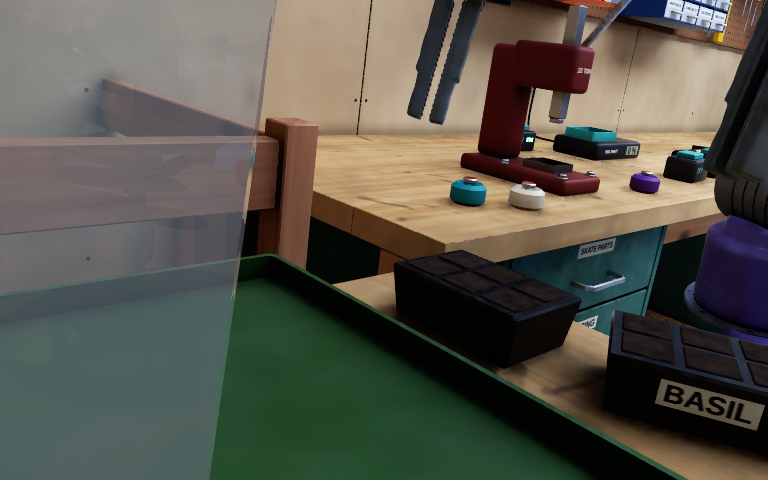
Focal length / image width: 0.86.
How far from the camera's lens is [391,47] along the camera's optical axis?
153.6 centimetres

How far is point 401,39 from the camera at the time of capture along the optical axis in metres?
1.549

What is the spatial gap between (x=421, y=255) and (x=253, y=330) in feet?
1.485

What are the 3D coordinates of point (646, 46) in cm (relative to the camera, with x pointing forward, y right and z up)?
(233.2, 92.4, 68.1)

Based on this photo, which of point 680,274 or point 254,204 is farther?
point 680,274

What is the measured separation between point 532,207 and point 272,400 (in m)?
0.745

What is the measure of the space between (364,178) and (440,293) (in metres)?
0.588

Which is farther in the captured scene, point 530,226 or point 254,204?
point 530,226

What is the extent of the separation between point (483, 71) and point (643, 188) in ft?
2.203

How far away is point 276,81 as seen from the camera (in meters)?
1.354

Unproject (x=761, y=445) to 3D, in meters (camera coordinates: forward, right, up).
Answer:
(0.416, 0.237, -0.129)

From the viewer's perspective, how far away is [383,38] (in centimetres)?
151.2

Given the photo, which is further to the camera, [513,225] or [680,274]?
[680,274]

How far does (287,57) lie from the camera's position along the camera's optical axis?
4.445ft

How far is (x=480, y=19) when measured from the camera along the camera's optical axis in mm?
1712

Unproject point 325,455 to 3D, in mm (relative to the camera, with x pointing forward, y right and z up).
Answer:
(278, -25, -90)

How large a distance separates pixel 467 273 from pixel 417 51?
3.790 ft

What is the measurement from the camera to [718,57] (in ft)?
9.070

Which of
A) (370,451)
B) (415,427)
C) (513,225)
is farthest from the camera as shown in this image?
(513,225)

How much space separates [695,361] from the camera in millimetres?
432

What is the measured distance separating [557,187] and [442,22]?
653 mm

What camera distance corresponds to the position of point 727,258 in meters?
0.812

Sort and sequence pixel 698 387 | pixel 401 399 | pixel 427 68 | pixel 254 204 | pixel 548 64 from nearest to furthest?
1. pixel 401 399
2. pixel 698 387
3. pixel 427 68
4. pixel 254 204
5. pixel 548 64
